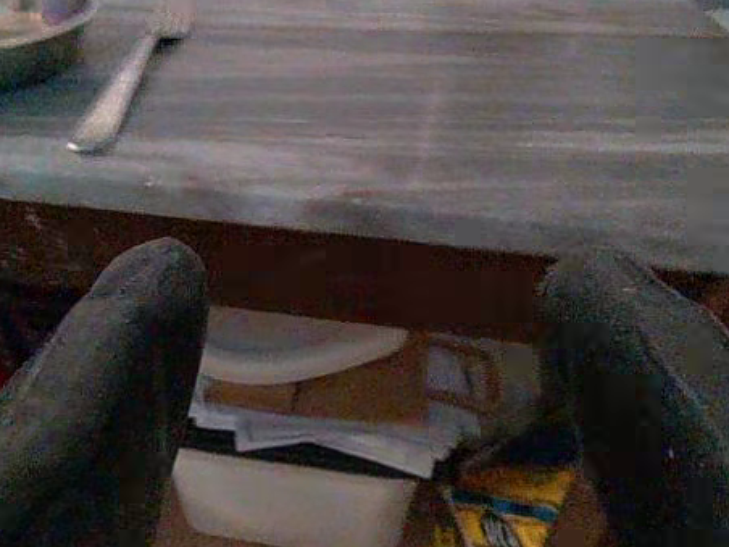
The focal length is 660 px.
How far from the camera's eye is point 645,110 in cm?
32.3

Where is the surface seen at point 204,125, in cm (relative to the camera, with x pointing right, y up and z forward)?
(-7.2, 6.7, 28.5)

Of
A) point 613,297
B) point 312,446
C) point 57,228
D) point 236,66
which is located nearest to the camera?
point 613,297

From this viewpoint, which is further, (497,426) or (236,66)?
(497,426)

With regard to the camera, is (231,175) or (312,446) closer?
(231,175)

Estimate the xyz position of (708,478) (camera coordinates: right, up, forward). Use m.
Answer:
(0.032, -0.019, 0.064)

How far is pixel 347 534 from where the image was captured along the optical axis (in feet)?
2.728

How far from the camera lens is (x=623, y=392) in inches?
3.08

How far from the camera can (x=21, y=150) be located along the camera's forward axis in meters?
0.259

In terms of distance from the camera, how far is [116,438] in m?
0.065

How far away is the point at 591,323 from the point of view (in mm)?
87

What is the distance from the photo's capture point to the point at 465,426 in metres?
0.743

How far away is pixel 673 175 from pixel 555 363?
8.07 inches

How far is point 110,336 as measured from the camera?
0.069 meters

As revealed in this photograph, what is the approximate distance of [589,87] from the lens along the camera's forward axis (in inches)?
13.50

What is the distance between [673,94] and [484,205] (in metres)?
0.167

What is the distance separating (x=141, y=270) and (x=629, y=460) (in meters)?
0.064

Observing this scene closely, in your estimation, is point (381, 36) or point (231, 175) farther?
point (381, 36)

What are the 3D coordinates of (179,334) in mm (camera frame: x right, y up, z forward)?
(-25, -8, 86)

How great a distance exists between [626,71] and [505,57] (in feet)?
0.219

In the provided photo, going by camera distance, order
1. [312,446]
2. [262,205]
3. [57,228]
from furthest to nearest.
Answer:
[312,446] → [57,228] → [262,205]

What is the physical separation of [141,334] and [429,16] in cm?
40.5

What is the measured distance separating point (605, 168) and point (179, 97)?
0.196 meters
